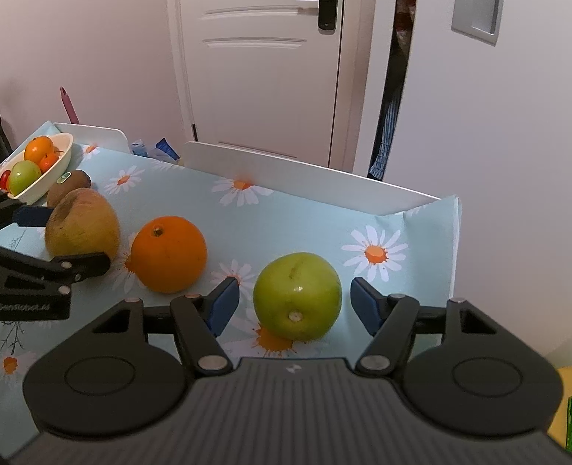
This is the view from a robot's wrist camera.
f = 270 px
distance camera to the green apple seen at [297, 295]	13.9cm
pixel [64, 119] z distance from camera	70.8cm
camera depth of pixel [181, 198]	26.2cm
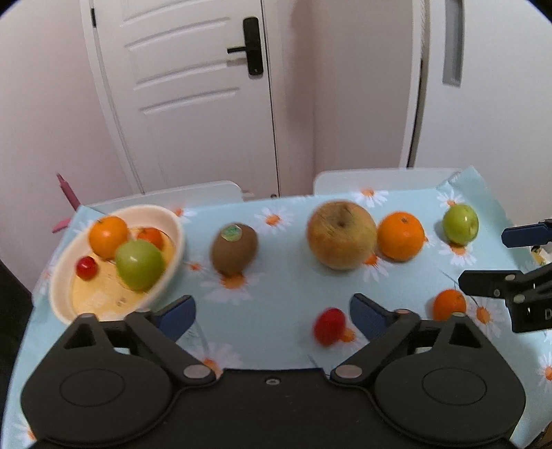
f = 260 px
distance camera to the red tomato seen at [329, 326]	19.6cm
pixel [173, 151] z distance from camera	116.9cm
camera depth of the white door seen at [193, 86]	96.3cm
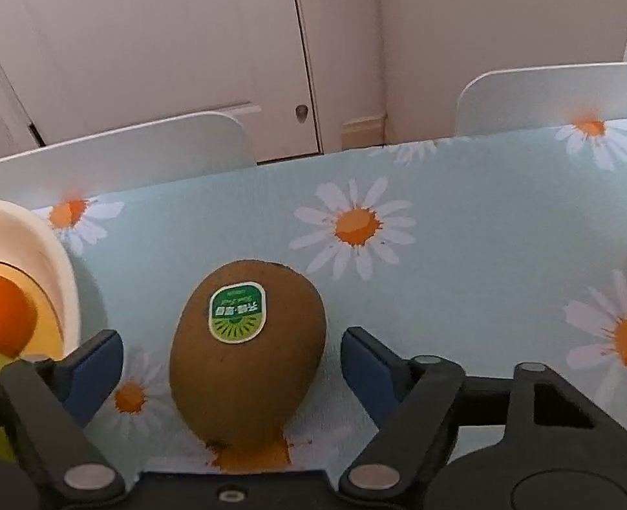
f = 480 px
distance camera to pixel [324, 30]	105.6cm
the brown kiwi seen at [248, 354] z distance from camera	13.9cm
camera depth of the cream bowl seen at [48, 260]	17.1cm
